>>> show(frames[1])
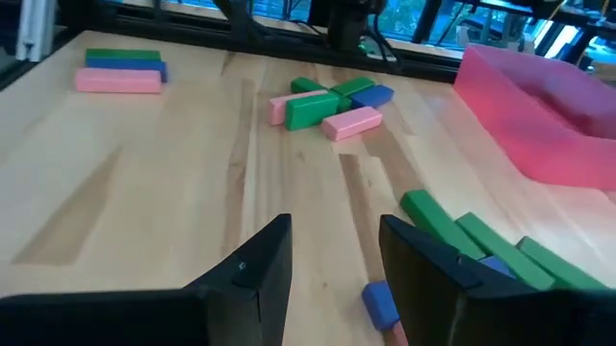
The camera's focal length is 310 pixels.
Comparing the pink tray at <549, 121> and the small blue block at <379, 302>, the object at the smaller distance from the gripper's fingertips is the small blue block.
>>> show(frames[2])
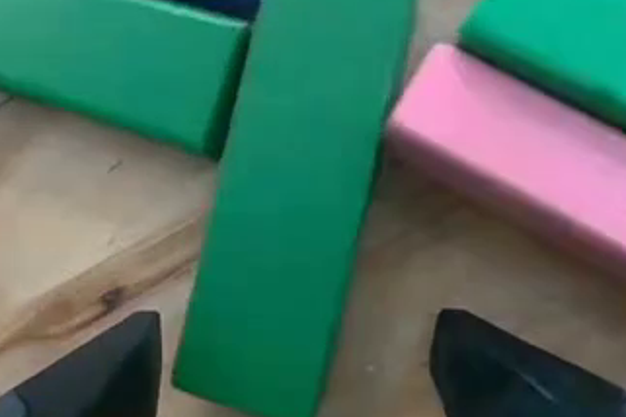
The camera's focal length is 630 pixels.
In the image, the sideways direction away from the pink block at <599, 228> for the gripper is left.
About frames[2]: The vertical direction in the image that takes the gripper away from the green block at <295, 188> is down.
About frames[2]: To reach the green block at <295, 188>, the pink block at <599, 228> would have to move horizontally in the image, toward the left.
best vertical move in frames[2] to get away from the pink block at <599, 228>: down
